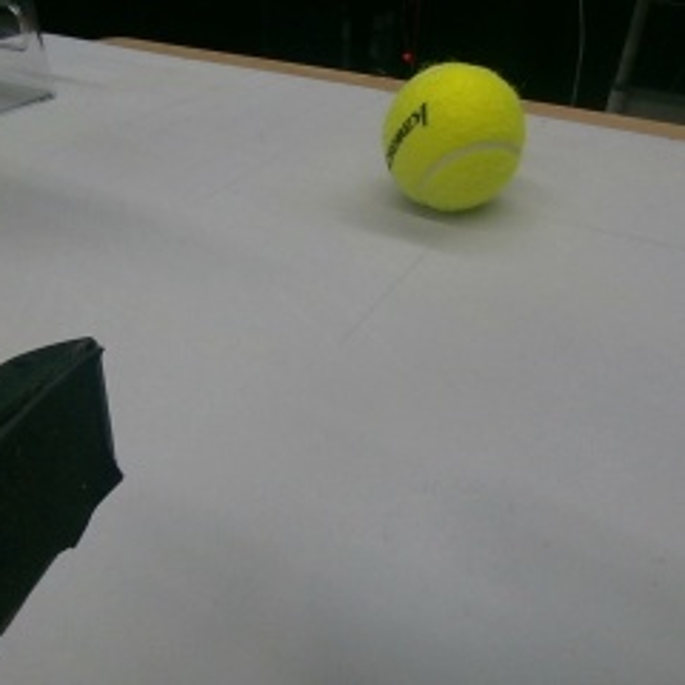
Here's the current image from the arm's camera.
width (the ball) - 6.0 cm
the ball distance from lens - 25.8 cm
